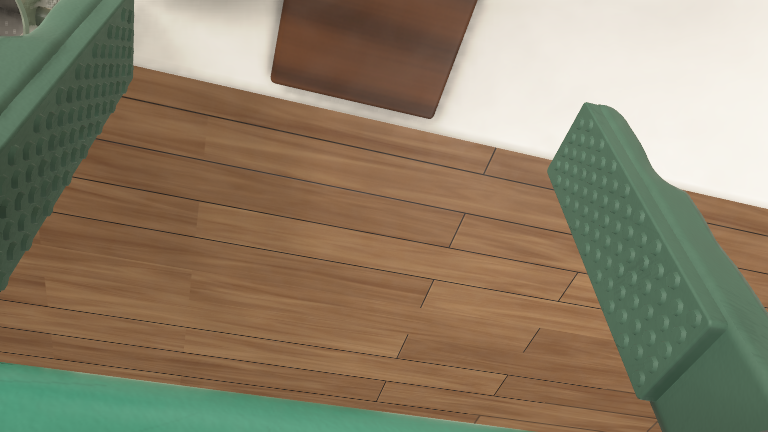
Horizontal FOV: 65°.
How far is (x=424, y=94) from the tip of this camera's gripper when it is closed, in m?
0.289

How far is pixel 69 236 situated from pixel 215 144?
0.485m

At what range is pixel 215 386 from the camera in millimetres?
1913

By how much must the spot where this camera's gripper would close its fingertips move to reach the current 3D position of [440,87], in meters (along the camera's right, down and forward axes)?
(0.044, -0.060, 0.278)

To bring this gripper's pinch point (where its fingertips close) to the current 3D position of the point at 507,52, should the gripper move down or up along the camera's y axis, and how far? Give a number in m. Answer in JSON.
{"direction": "up", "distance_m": 0.083}

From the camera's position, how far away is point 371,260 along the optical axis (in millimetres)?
1572

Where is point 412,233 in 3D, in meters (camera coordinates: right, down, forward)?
(0.072, 0.044, 1.514)

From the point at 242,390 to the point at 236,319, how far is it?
35.0 centimetres

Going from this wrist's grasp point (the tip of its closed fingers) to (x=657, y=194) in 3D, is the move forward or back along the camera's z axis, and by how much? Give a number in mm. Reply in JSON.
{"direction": "back", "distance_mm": 25}

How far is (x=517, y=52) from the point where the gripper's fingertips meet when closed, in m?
0.300

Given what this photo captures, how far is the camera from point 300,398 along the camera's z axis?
77.52 inches

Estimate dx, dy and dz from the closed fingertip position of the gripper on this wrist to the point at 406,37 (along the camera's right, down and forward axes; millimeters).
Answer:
(19, -88, 254)

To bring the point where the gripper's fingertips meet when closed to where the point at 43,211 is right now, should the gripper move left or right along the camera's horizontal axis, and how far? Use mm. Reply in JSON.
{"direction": "left", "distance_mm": 51}

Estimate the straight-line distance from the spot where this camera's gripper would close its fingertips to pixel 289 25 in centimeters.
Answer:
27.0

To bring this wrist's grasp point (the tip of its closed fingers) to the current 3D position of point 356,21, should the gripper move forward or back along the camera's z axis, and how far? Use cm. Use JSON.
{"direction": "forward", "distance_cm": 24.6}

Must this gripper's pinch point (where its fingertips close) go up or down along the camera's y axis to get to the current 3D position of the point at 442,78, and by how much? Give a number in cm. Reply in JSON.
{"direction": "up", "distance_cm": 6.5}

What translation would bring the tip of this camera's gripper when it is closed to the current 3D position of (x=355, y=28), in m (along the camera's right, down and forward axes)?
(-0.014, -0.092, 0.249)

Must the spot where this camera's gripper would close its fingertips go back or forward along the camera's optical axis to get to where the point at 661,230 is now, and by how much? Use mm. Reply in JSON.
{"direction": "back", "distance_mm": 33}

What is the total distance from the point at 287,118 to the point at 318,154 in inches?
4.39

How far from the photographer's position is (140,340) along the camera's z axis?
1.756 meters
